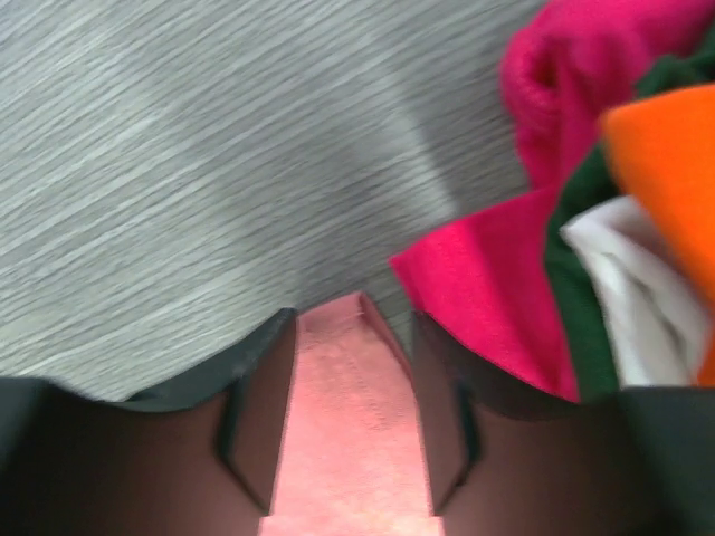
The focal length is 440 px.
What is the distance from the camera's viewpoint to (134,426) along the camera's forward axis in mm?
46

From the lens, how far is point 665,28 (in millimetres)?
93

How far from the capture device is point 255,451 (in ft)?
0.31

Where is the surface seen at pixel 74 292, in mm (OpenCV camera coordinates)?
(-108, 9, 164)

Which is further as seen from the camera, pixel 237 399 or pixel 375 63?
pixel 375 63

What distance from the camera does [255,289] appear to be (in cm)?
15.6

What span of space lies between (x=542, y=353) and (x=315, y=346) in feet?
0.26

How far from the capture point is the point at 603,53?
0.10 m

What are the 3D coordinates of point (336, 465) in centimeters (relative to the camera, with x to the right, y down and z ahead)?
(-0.9, 7.7, 17.0)

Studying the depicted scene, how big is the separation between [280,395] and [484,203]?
3.40 inches

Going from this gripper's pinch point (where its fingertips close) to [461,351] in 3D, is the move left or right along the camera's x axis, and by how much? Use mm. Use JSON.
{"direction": "right", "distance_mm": 27}

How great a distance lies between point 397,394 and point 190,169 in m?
0.11

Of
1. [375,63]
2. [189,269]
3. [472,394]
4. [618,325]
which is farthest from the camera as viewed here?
[189,269]

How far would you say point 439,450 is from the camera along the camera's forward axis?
0.320 ft

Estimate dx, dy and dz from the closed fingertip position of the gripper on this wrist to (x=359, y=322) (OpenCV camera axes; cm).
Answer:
(0.3, 0.1, 0.6)

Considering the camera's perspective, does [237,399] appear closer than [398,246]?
Yes

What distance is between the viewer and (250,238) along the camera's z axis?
15.2 cm

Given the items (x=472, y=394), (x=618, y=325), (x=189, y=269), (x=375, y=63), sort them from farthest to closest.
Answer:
(x=189, y=269) > (x=375, y=63) > (x=618, y=325) > (x=472, y=394)

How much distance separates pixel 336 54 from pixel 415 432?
134 mm

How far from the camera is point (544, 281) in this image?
0.14m

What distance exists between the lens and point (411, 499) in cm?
17.0

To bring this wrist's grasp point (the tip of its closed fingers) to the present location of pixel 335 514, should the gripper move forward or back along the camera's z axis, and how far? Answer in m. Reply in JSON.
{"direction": "forward", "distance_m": 0.026}

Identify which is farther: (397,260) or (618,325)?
(397,260)

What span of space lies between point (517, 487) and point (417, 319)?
80 mm

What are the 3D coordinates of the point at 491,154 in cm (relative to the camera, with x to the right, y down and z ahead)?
(4.2, -3.6, 13.8)

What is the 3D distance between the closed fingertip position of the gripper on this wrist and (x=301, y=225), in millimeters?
37

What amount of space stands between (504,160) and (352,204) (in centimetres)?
5.1
